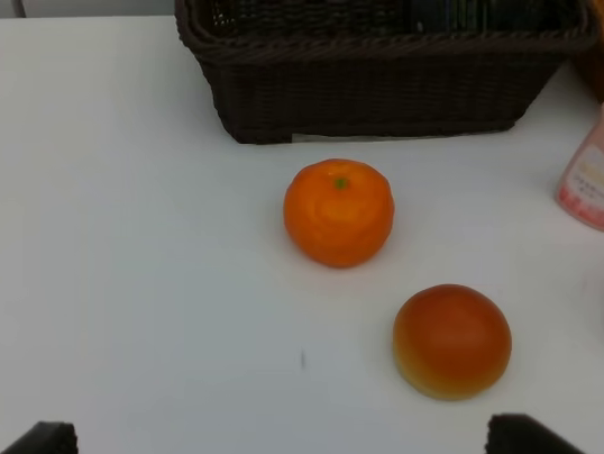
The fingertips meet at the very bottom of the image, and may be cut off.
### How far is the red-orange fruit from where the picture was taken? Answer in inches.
14.0

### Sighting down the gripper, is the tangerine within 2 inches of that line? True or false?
false

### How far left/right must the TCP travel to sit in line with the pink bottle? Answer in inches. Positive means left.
-8.1

